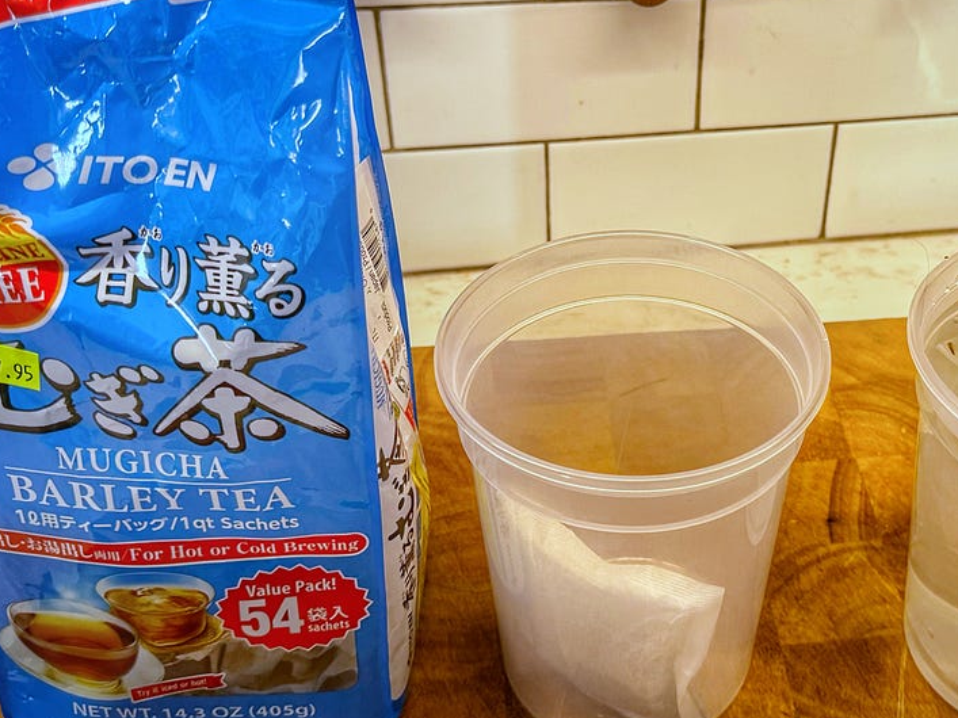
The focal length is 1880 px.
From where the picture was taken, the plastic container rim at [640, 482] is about 547 millimeters away.
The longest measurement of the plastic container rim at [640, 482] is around 119 millimeters.
